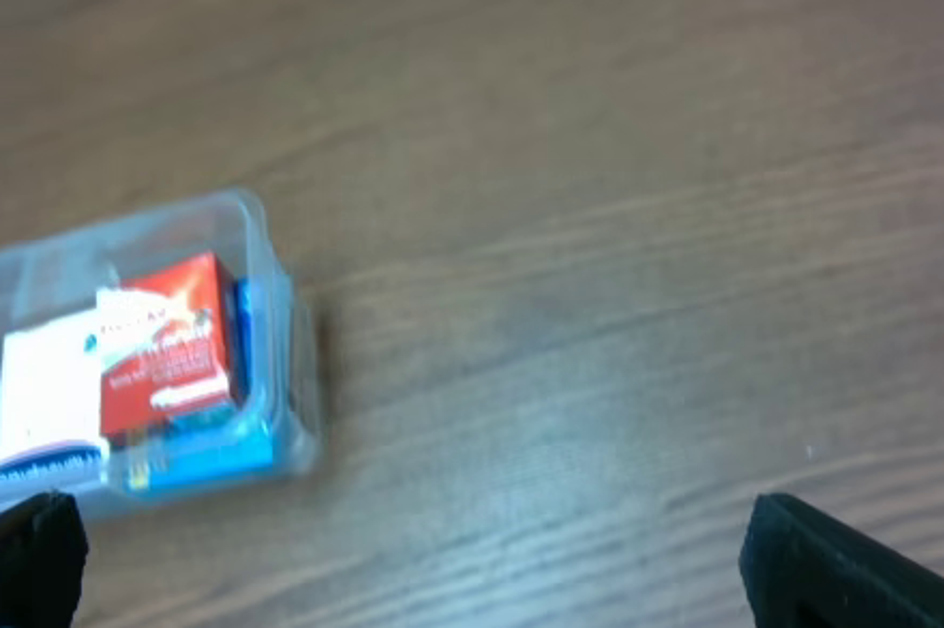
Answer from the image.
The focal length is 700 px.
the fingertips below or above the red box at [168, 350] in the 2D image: below
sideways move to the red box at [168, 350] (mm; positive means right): -122
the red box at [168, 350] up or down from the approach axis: down
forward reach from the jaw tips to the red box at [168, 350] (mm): 237
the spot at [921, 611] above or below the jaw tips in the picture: below
